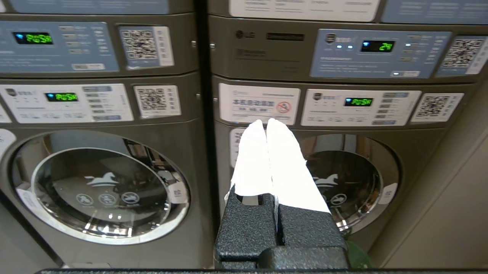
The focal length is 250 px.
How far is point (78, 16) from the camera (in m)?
0.478
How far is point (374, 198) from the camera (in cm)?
85.7
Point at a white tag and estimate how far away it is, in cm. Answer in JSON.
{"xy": [249, 103], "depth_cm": 60.4}
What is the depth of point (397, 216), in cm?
97.2
